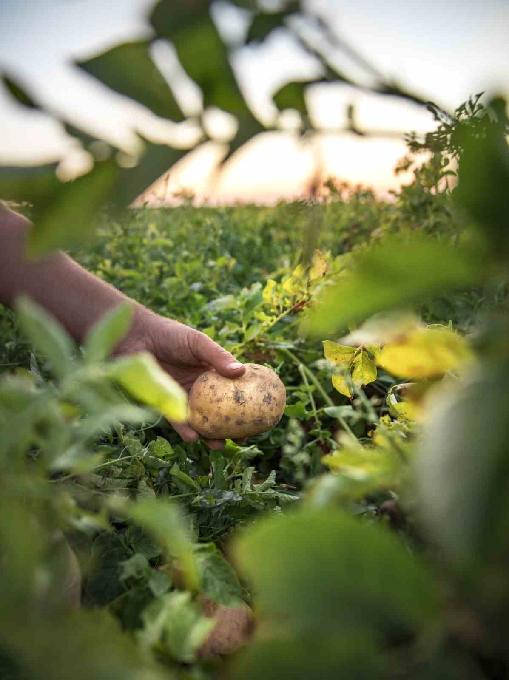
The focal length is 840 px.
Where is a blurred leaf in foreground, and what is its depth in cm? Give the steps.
Location: (393, 281)
Endpoints: (302, 326), (478, 253)
Apparent size = sqrt((478 - 302)^2 + (326 - 253)^2) = 191 px
Real size ≈ 6.9 cm
Distance = focal length * real size / apparent size = 840 * 6.9 / 191 = 30.3 cm
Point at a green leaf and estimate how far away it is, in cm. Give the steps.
Location: (335, 576)
Endpoints: (234, 550), (435, 600)
Apparent size = sqrt((435 - 234)^2 + (600 - 550)^2) = 207 px
Real size ≈ 7.4 cm
Distance = focal length * real size / apparent size = 840 * 7.4 / 207 = 30.0 cm
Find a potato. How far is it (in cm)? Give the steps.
Location: (236, 403)
Endpoints: (189, 413), (285, 393)
Apparent size = sqrt((285 - 189)^2 + (413 - 393)^2) = 98 px
Real size ≈ 8.2 cm
Distance = focal length * real size / apparent size = 840 * 8.2 / 98 = 70.3 cm
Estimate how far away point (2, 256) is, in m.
0.64
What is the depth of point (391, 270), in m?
0.30
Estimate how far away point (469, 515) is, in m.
0.28
